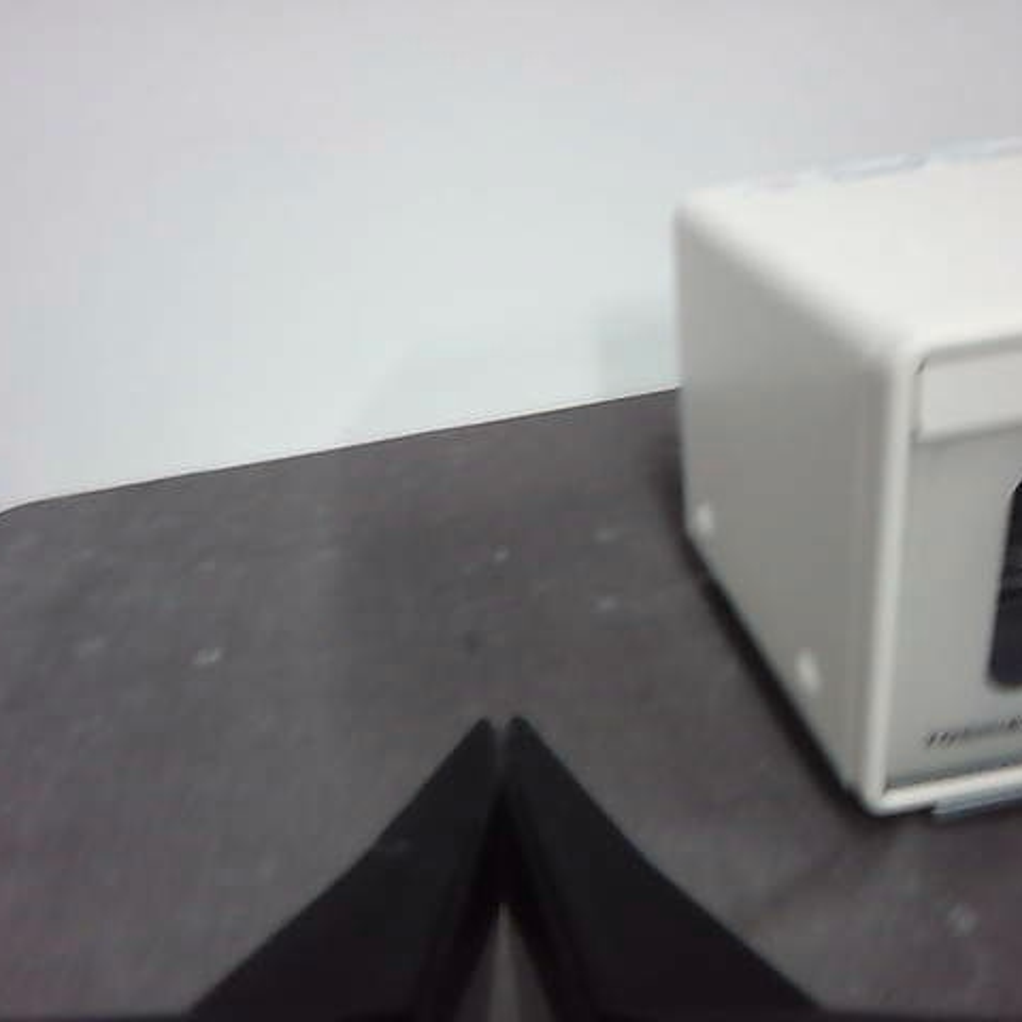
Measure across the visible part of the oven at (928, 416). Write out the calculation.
Actual span ≈ 26.5 cm
Opposite edges: (920, 164), (942, 813)
Apparent span = sqrt((942 - 920)^2 + (813 - 164)^2) = 649 px
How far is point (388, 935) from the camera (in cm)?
7.5
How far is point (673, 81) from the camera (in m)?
0.659
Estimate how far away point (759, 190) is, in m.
0.425
